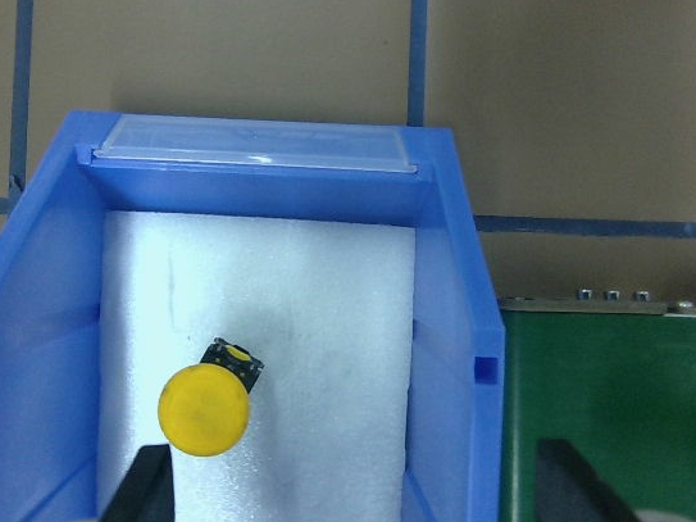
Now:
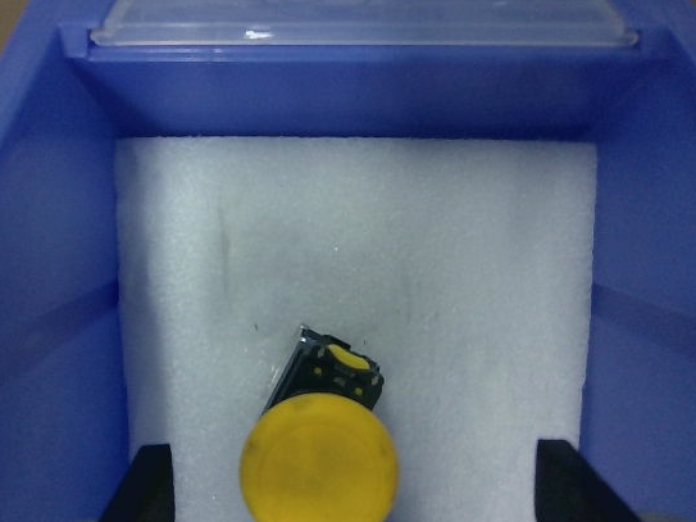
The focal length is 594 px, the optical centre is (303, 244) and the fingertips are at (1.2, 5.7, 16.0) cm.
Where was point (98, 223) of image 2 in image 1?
[91, 264]
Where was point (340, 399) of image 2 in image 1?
[218, 367]
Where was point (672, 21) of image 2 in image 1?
[438, 159]
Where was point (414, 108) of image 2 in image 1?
[292, 202]
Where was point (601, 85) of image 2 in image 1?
[402, 194]
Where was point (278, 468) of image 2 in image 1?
[179, 404]
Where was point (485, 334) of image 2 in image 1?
[341, 350]
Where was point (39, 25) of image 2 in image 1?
[63, 144]
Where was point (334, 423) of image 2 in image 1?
[212, 379]
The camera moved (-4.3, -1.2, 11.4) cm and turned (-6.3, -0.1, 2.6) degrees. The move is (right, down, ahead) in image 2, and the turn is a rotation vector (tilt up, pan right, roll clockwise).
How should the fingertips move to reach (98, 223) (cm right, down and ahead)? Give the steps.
In image 1: (91, 264)
Lens distortion: small
With the camera's turn undone = (91, 264) rotated by (6.3, 0.1, -2.6) degrees = (92, 208)
Shift in y = 208 - 223 = -15 px
Pixels from centre = 208 - 244 = -36 px
Depth = (focal length * move down - pixels from centre * move ahead) / shift = (594 * (-1.2) - (-36) * 11.4) / (-15) = (-712.8 - (-410.4)) / (-15) = -302.4 / (-15) = 20.2 cm
Right of the camera = (x - centre x) * depth / focal length = (98 - 303) * 20.2 / 594 = -7.0 cm
Down from the camera = (y - centre y) * depth / focal length = (223 - 244) * 20.2 / 594 = -0.7 cm
Offset = (right, down, depth) - fingertips = (-7.0, -0.7, 20.2) - (1.2, 5.7, 16.0) = (-8.2, -6.4, 4.2) cm
Would the fingertips close on that exact spot? no
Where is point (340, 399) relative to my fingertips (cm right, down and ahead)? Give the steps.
In image 1: (218, 367)
Lens distortion: small
With the camera's turn undone = (218, 367) rotated by (6.3, 0.1, -2.6) degrees = (225, 304)
Shift in x = 225 - 340 = -115 px
Pixels from centre = 225 - 303 = -78 px
Depth = (focal length * move right - pixels from centre * move ahead) / shift = (594 * (-4.3) - (-78) * 11.4) / (-115) = (-2554.2 - (-889.2)) / (-115) = -1665 / (-115) = 14.5 cm
Right of the camera = (x - centre x) * depth / focal length = (340 - 303) * 14.5 / 594 = 0.9 cm
Down from the camera = (y - centre y) * depth / focal length = (399 - 244) * 14.5 / 594 = 3.8 cm
Offset = (right, down, depth) - fingertips = (0.9, 3.8, 14.5) - (1.2, 5.7, 16.0) = (-0.3, -1.9, -1.5) cm
Would the fingertips close on that exact spot? no
